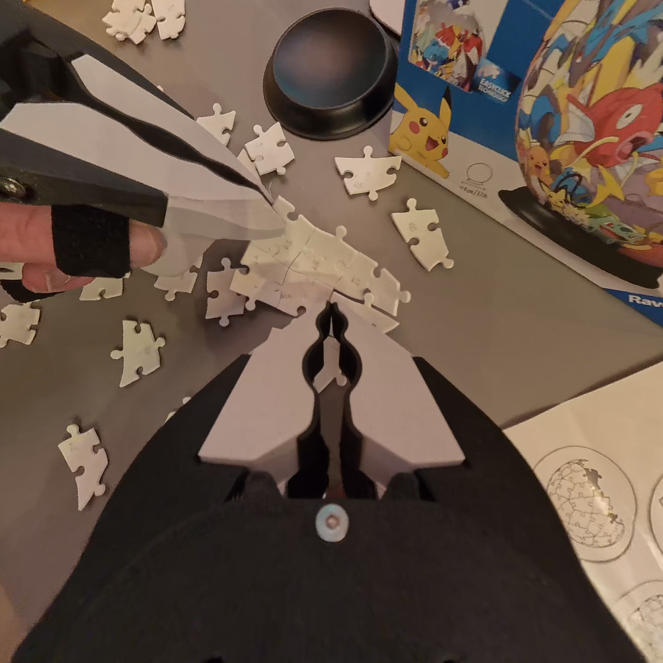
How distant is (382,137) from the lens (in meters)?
0.17

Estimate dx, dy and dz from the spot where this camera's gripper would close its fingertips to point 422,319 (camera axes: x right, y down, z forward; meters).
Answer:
(0.051, 0.008, 0.006)

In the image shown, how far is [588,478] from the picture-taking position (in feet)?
0.45

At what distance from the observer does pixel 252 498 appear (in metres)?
0.05

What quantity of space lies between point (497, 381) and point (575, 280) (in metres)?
0.07

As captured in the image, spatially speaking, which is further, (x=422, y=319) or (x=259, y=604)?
(x=422, y=319)

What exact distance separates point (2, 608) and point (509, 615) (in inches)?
10.83

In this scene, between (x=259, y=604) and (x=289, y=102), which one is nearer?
(x=259, y=604)

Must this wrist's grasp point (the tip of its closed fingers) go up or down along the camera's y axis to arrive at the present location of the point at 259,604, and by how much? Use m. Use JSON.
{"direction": "down", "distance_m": 0.055}

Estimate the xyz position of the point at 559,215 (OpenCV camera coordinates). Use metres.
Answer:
(0.108, -0.055, 0.131)

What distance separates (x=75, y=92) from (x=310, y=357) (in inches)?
5.16

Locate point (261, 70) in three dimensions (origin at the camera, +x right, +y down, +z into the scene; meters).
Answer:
(-0.048, -0.179, 0.191)

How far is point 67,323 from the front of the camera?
180 mm

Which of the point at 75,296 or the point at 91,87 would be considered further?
the point at 75,296

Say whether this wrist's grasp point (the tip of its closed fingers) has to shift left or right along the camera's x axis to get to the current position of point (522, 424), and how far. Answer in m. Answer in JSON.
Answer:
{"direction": "right", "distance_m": 0.099}

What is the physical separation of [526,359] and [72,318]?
27.5cm

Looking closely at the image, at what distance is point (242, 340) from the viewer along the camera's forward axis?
167mm

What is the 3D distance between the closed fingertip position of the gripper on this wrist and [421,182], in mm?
94

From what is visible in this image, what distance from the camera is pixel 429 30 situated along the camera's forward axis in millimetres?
105

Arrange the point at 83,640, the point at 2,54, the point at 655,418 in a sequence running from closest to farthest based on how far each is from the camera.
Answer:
the point at 83,640, the point at 2,54, the point at 655,418

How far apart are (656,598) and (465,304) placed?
16.0 cm

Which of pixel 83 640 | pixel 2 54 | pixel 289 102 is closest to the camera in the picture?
pixel 83 640

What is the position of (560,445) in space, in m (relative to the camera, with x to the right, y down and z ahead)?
(0.116, 0.058, 0.141)

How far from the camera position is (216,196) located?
10.9 centimetres

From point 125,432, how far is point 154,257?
116 millimetres

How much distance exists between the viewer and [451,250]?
162 millimetres

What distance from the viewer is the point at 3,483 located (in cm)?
16.9
